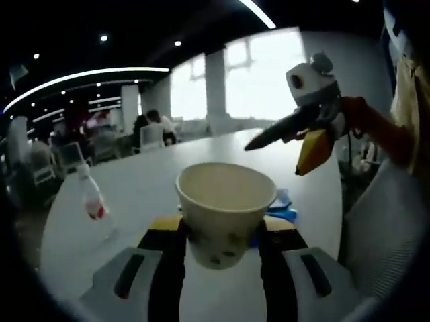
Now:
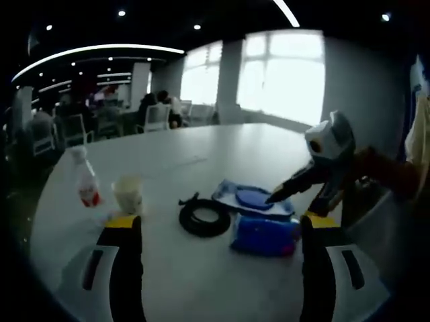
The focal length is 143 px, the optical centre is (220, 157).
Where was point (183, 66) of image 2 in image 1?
[170, 83]
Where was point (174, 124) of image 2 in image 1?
[168, 141]
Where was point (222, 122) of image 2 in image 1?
[214, 134]
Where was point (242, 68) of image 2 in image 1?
[227, 78]
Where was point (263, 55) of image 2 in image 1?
[245, 62]
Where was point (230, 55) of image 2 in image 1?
[213, 66]
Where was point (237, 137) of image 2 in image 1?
[232, 145]
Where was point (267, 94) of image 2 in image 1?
[255, 100]
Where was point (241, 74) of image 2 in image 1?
[227, 83]
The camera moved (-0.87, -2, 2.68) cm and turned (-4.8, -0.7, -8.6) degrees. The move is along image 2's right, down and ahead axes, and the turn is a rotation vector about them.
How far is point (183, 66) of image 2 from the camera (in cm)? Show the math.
Same point in image 1: (170, 83)
Lens distortion: too large to triangulate
Estimated depth ~ 379.6 cm
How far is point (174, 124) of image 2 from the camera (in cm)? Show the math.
Same point in image 1: (168, 141)
Lens distortion: small
Without the rotation = (168, 141) rotated by (4.8, 0.7, 8.6) degrees = (173, 121)
Disparity in y = 121 - 124 = -3 px, too small to triangulate
Estimated depth ~ 243.5 cm
